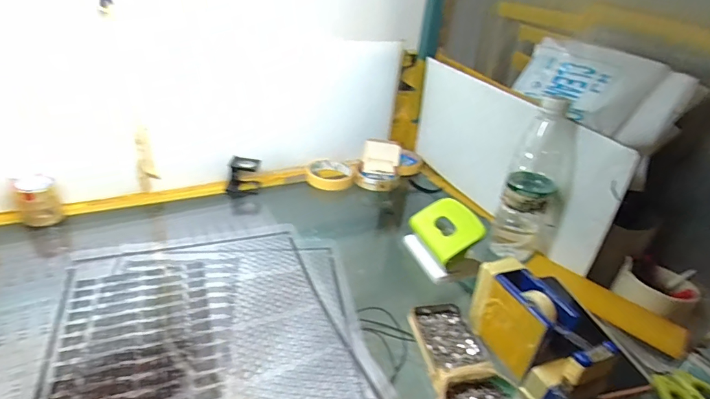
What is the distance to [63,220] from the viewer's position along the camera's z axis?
0.590 m

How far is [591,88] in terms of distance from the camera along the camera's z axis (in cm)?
55.6

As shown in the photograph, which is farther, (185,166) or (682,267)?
(185,166)

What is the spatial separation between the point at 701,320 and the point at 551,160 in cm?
25.9

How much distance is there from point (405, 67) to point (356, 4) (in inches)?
13.67

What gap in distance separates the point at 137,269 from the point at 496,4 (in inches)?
33.28

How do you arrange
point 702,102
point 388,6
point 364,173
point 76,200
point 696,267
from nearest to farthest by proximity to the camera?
point 702,102 → point 696,267 → point 76,200 → point 364,173 → point 388,6

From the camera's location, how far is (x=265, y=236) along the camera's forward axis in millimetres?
592

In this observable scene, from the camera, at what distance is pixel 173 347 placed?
1.349 ft

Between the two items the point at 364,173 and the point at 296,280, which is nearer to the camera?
the point at 296,280

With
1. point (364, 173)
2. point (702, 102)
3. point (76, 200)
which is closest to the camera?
point (702, 102)

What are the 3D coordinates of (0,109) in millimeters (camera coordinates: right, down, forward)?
(-511, -130, 596)

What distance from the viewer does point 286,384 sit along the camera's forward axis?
1.188 feet

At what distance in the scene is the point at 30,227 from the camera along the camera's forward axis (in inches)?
22.88

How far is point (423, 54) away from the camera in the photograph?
80.2 cm

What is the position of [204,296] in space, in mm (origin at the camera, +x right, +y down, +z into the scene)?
(-173, 112, 475)

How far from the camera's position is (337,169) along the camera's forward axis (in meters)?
0.801

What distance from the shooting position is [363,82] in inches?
31.07

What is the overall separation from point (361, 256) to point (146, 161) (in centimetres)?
54.6

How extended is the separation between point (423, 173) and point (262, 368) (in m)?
0.550

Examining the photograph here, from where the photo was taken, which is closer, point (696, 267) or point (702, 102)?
point (702, 102)

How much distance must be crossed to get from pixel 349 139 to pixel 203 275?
425 millimetres

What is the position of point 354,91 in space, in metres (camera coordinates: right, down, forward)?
(-0.001, -0.208, 0.798)
